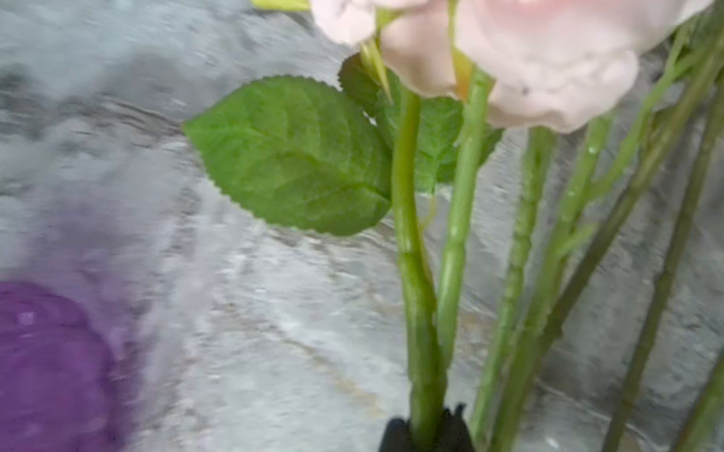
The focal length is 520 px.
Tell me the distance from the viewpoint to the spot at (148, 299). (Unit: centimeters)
23.5 centimeters
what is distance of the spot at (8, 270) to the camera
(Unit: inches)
10.7 inches
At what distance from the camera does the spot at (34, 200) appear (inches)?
10.8 inches
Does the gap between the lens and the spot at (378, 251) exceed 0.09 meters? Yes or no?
Yes
